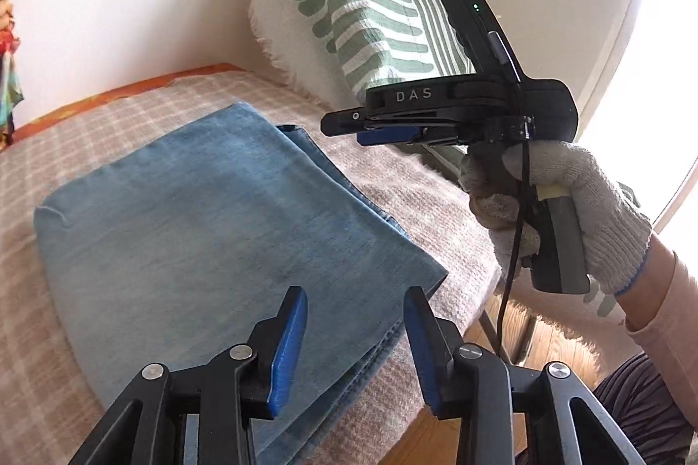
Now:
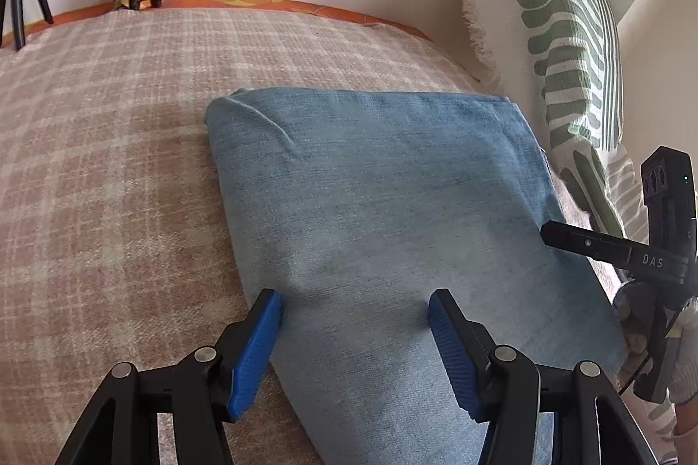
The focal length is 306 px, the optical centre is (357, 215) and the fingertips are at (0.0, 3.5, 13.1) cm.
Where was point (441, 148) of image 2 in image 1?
[162, 177]
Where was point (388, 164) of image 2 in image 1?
[123, 213]
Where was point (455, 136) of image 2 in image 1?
[174, 162]
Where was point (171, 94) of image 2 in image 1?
[22, 215]
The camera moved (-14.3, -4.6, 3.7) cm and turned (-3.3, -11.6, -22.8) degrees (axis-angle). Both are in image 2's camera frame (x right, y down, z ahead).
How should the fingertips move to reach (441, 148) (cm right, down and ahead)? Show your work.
In image 1: (162, 177)
Lens distortion: too large to triangulate
Depth ≈ 19.4 cm
Right of the camera ≈ 5.6 cm
Down from the camera ≈ -4.4 cm
Offset = (right, down, depth) - fingertips = (5.6, -4.4, 19.4) - (0.0, 3.5, 13.1) = (5.6, -7.9, 6.3) cm
Between the fingers? no
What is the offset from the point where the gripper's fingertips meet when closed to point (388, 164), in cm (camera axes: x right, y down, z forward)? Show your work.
In image 1: (123, 213)
Lens distortion: too large to triangulate
Depth ≈ 17.3 cm
Right of the camera = (x - centre x) * depth / focal length = (388 - 357) * 17.3 / 306 = 1.8 cm
Down from the camera = (y - centre y) * depth / focal length = (164 - 215) * 17.3 / 306 = -2.9 cm
Offset = (right, down, depth) - fingertips = (1.8, -2.9, 17.3) - (0.0, 3.5, 13.1) = (1.8, -6.4, 4.2) cm
Between the fingers? no
